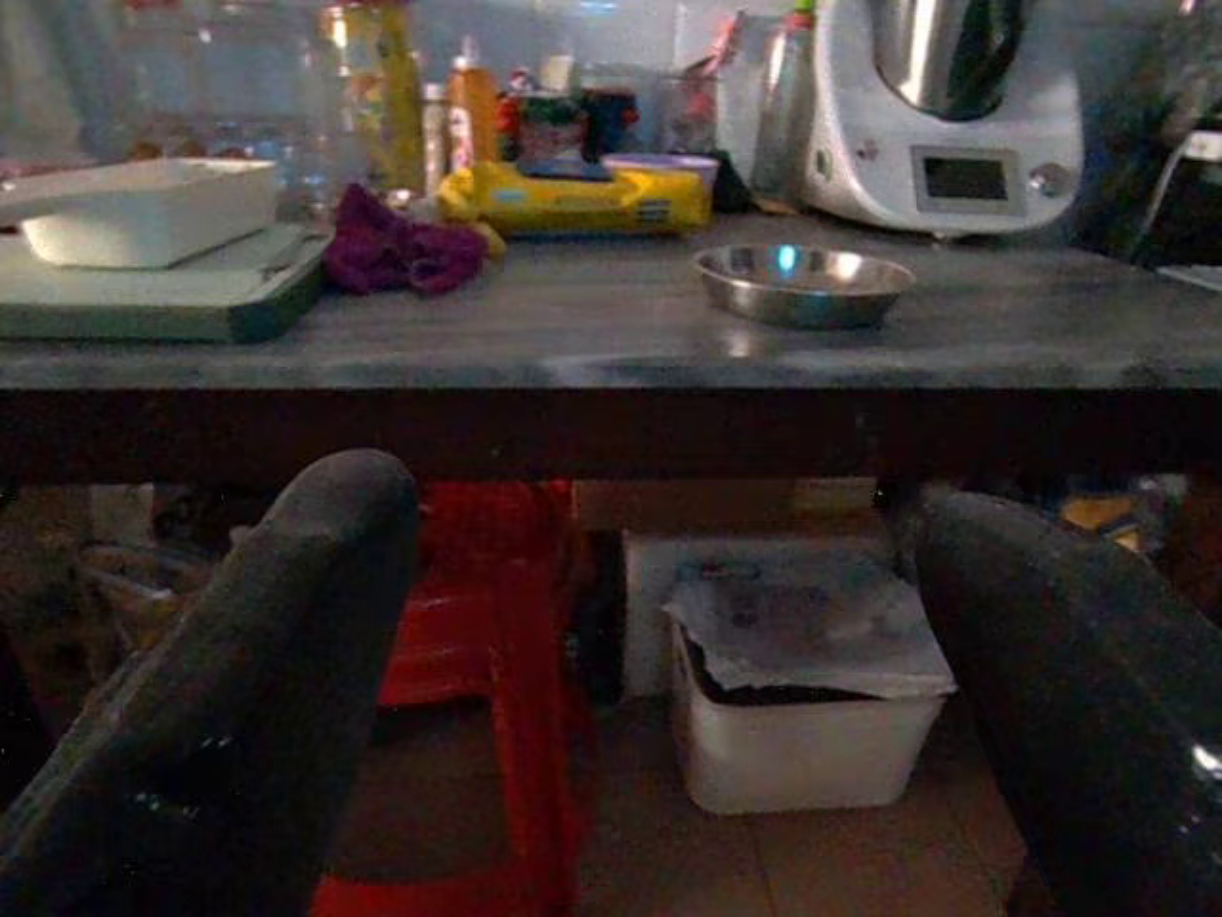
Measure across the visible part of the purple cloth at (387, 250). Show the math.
Physical size ≈ 10.8 cm
Endpoints: (334, 231), (468, 281)
Size in pixels = sqrt((468 - 334)^2 + (281 - 231)^2) = 143 px
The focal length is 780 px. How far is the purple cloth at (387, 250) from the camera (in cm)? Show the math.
Distance = focal length * physical size / size in pixels = 780 * 10.8 / 143 = 58.9 cm
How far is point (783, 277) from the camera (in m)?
0.59
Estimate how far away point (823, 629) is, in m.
0.94
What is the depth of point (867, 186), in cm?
80.0
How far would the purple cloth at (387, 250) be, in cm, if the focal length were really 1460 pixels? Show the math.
Distance = focal length * physical size / size in pixels = 1460 * 10.8 / 143 = 110.3 cm
